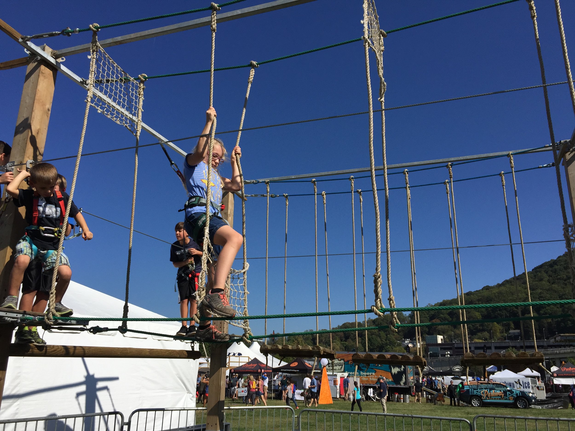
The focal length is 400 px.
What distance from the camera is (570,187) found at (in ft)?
8.72

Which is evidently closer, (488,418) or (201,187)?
(201,187)

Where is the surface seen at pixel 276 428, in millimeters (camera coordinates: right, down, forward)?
(-231, 4421, 8367)

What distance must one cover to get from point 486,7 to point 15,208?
3761 millimetres

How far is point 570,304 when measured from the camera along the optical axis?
1945mm

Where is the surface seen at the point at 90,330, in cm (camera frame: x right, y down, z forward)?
(-159, 93, 325)

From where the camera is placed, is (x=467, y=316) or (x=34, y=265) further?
(x=467, y=316)

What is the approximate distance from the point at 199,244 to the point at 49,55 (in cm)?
213

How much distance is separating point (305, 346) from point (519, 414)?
1008 centimetres

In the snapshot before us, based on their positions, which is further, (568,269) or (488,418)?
(488,418)

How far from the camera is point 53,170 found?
299cm

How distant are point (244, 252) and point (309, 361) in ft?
85.5

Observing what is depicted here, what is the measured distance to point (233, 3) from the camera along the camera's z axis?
123 inches

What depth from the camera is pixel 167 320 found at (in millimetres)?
2461

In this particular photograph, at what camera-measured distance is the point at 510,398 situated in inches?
582

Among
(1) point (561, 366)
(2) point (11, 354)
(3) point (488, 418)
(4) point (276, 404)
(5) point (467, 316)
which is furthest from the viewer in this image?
(5) point (467, 316)

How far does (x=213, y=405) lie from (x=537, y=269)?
52.8 metres

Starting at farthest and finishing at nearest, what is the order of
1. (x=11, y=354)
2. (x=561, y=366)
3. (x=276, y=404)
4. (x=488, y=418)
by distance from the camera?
1. (x=561, y=366)
2. (x=276, y=404)
3. (x=488, y=418)
4. (x=11, y=354)

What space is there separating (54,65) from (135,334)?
388 centimetres

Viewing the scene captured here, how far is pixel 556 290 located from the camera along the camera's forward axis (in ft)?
95.3

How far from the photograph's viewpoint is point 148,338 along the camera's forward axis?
604cm

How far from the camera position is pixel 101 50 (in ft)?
11.9

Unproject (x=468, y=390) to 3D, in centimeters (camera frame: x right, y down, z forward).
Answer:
(682, 659, 1516)
